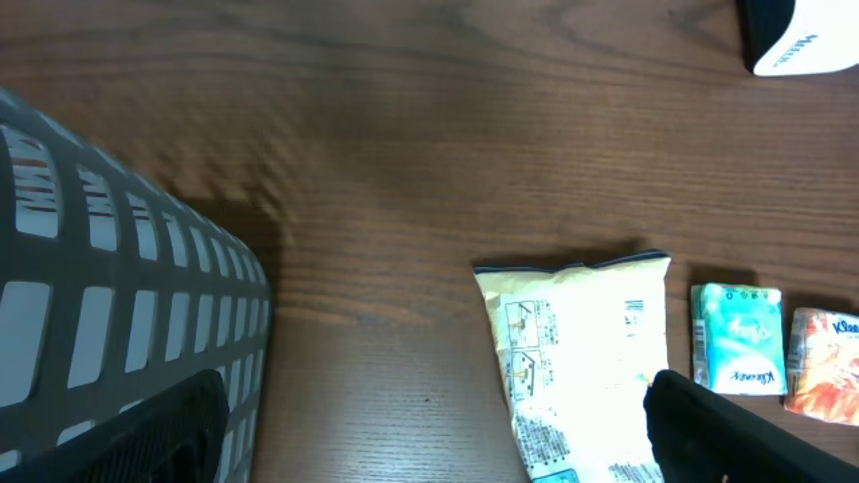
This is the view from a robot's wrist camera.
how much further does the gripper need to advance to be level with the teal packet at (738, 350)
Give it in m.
Roughly 0.159 m
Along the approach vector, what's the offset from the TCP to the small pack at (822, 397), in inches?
Roughly 5.7 in
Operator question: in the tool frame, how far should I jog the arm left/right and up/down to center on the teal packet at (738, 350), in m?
Right by 0.207 m / down by 0.122 m
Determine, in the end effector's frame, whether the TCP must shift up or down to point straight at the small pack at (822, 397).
Down
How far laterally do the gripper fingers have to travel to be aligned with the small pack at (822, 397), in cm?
Right by 26.3 cm
